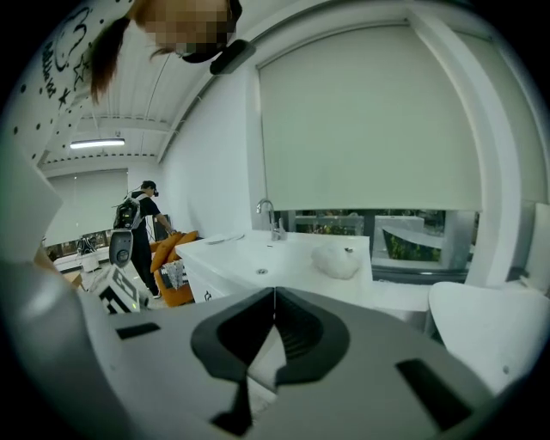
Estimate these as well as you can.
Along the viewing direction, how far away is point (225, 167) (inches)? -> 41.9 in, roughly.
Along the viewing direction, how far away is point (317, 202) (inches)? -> 33.1 in, roughly.
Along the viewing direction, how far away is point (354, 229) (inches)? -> 49.9 in, roughly.
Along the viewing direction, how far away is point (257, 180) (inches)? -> 39.8 in, roughly.
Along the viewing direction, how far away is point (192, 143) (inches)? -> 56.9 in, roughly.
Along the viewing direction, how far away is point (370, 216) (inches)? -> 27.6 in, roughly.
